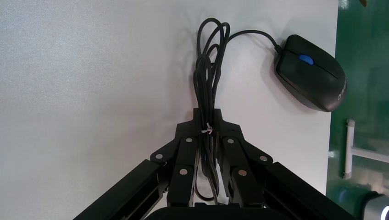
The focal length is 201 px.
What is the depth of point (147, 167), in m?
0.091
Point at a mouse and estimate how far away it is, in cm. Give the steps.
Location: (312, 73)
Opposite edges: (296, 97), (326, 51)
Apparent size = sqrt((326 - 296)^2 + (97 - 51)^2) = 55 px
Actual size: about 6.1 cm
Depth = focal length * actual size / apparent size = 201 * 6.1 / 55 = 22.3 cm
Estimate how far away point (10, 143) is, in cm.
13.8
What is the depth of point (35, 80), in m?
0.139
